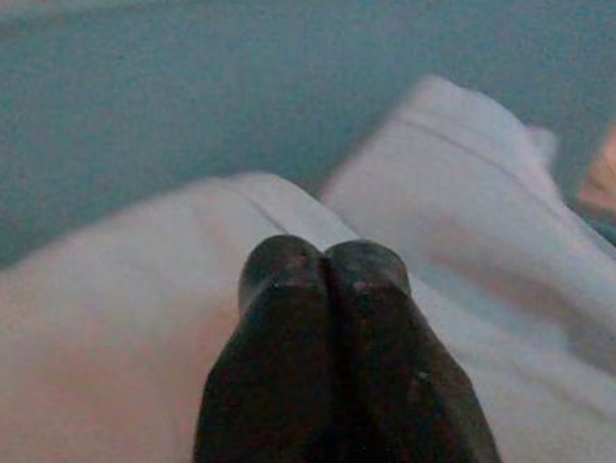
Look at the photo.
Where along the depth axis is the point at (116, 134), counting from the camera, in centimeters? Its depth is about 21.2 cm.
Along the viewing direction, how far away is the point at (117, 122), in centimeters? Roughly 20.9 cm.
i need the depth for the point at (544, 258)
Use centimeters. Approximately 14.0 cm.
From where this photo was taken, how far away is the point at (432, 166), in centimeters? Approximately 16.9 cm.
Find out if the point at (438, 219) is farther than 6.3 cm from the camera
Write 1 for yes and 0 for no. 1
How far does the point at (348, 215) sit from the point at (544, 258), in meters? My estimate is 0.059 m.
